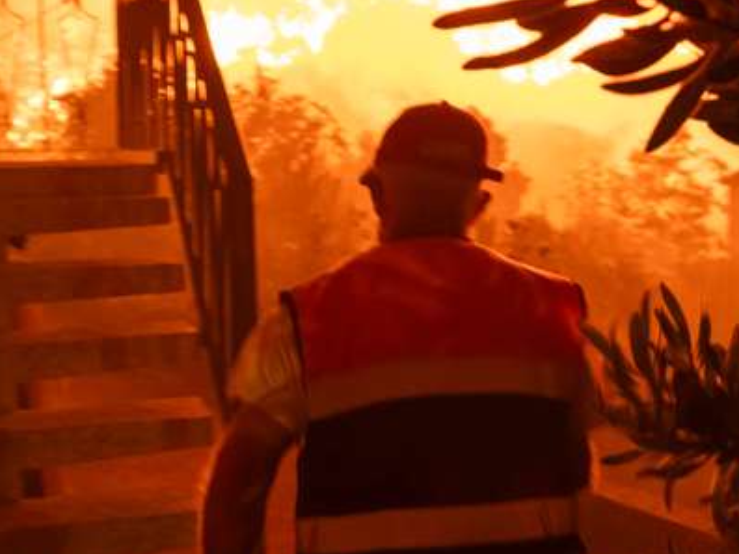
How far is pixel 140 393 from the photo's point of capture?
6060 mm

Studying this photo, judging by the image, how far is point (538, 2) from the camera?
1231 mm

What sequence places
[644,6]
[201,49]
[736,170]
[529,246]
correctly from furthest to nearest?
[736,170] → [529,246] → [201,49] → [644,6]

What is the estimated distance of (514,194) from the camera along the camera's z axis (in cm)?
2126

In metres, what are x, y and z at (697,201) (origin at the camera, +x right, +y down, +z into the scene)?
(5.40, -1.24, 22.47)

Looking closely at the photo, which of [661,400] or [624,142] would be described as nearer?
[661,400]

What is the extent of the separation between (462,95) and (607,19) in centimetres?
3643

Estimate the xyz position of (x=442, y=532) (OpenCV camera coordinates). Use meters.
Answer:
(0.13, 0.44, 2.36)

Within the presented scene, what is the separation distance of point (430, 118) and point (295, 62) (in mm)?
31175

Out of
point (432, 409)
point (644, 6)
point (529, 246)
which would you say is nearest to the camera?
point (644, 6)

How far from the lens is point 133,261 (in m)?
6.49

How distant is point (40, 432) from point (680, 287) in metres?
15.8

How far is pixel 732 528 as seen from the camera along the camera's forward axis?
1072 millimetres

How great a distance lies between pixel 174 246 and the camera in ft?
22.8

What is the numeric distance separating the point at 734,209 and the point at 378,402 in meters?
27.6

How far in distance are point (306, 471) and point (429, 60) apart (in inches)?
1535

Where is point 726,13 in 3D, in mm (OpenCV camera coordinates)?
(317, -233, 1210)

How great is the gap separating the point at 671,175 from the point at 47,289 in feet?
61.1

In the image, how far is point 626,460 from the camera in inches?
72.1

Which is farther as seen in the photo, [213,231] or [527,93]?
[527,93]

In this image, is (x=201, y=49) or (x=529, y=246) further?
(x=529, y=246)

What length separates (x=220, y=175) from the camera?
6172 mm

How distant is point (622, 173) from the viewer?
2367 cm
